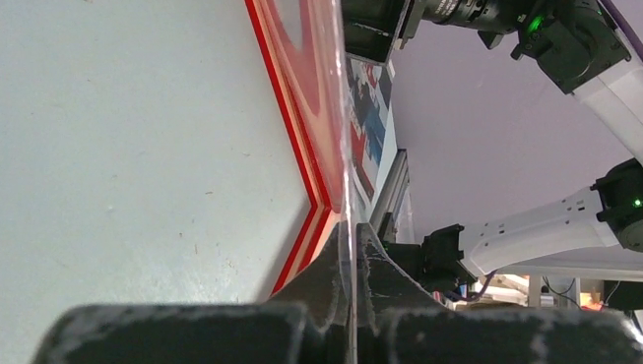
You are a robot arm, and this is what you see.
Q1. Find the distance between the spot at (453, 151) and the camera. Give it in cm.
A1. 87.8 cm

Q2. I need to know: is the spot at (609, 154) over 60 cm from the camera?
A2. yep

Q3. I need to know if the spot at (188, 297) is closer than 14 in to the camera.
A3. yep

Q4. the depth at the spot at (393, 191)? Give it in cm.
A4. 78.8 cm

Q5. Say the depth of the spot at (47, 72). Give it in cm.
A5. 18.7 cm

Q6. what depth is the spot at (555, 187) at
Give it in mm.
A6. 841 mm

